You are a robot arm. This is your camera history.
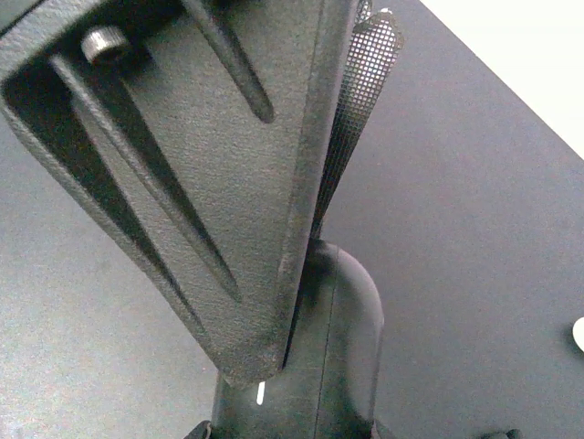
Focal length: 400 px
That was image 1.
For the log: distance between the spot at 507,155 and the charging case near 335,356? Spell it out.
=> fifty-two centimetres
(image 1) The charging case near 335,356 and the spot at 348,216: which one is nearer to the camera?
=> the charging case near 335,356
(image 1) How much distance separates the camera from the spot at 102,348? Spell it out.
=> twenty-nine centimetres
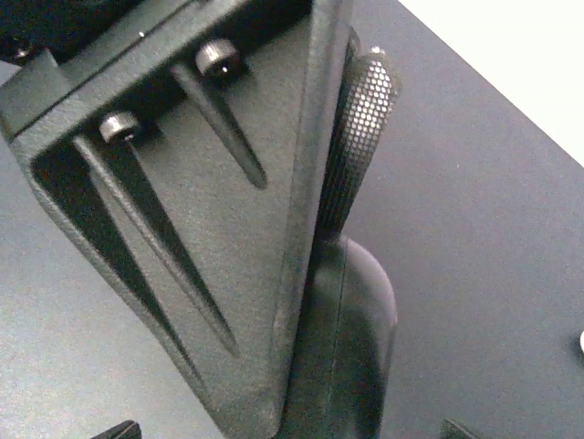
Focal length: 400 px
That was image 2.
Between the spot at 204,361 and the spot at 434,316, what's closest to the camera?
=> the spot at 204,361
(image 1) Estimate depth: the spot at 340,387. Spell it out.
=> nine centimetres
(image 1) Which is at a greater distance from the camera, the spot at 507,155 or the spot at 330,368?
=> the spot at 507,155
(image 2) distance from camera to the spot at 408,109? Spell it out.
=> fifty-four centimetres
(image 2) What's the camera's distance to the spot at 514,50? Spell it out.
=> fifty-nine centimetres
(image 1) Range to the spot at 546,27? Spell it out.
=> fifty-five centimetres
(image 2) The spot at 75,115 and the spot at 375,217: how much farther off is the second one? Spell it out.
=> thirty-seven centimetres
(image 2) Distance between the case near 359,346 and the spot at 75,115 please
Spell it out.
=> seven centimetres
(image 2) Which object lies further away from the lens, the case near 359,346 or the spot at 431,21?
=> the spot at 431,21
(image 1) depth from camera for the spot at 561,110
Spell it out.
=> fifty-seven centimetres
